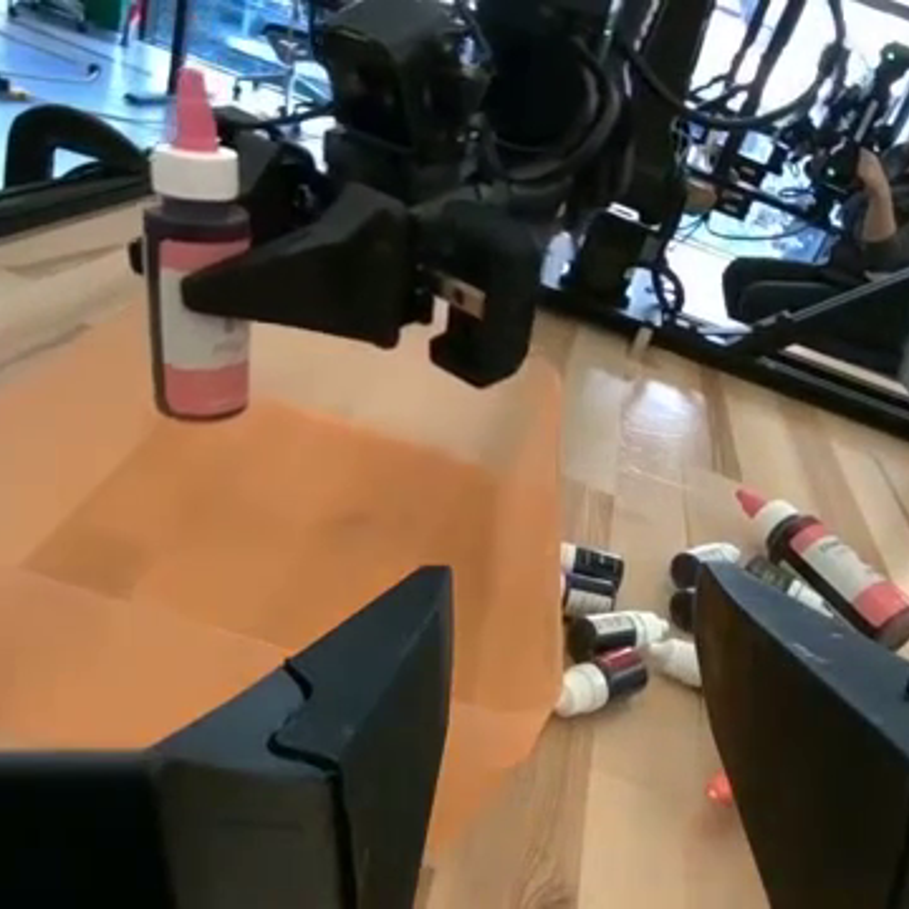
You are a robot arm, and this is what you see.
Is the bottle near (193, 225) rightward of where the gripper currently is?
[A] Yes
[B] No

B

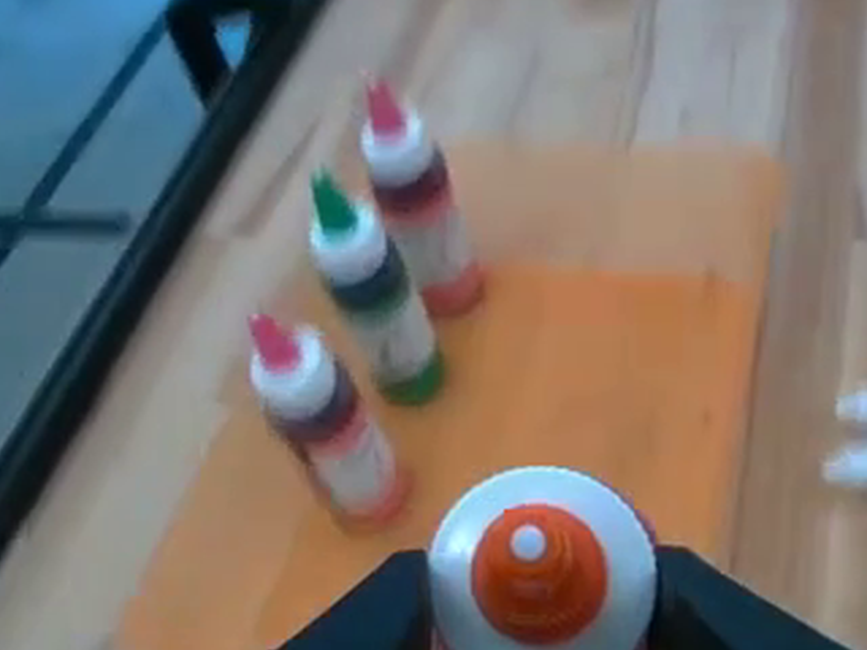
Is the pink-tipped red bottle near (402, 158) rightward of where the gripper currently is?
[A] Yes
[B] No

B

